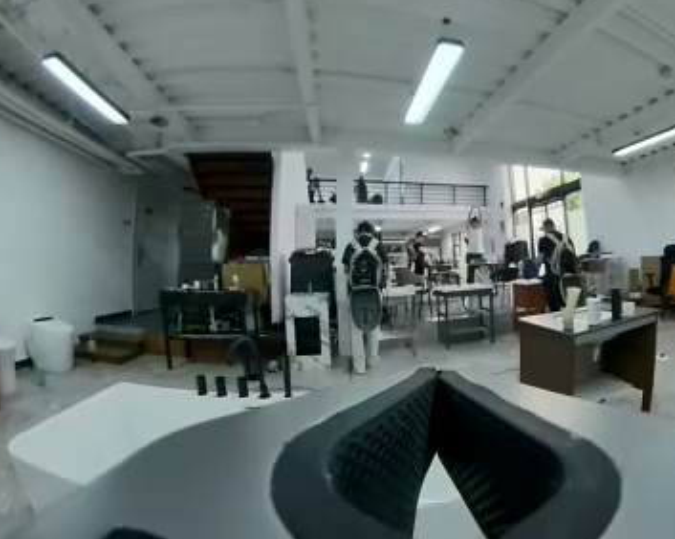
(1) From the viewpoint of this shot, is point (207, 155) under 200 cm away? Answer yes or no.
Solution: no
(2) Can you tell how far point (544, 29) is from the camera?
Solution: 131.7 cm
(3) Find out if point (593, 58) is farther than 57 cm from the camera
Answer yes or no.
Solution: yes
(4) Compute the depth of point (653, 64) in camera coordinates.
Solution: 113.8 cm
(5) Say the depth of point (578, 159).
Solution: 348.4 cm
